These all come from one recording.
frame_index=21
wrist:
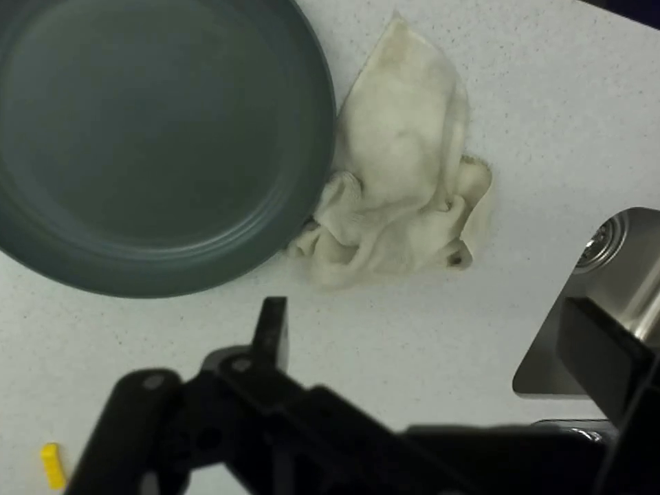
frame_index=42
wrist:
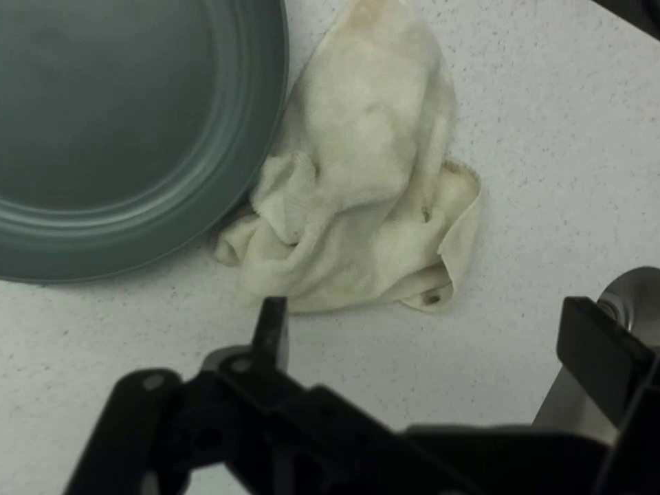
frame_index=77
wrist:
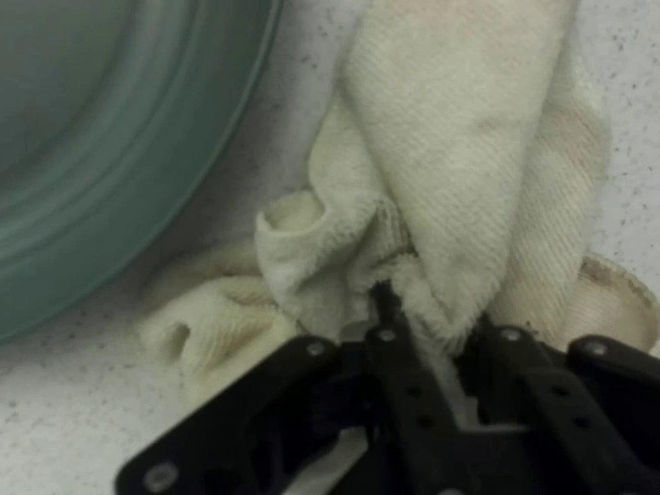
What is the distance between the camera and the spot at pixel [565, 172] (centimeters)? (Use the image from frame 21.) 47.2 centimeters
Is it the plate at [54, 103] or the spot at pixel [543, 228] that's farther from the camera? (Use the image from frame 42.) The spot at pixel [543, 228]
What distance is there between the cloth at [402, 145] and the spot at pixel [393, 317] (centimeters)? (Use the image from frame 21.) 19.2 centimeters
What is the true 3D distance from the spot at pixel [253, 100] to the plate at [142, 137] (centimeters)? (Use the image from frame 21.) 8.2 centimeters
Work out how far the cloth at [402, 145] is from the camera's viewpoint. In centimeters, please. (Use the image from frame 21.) 37.8 centimeters
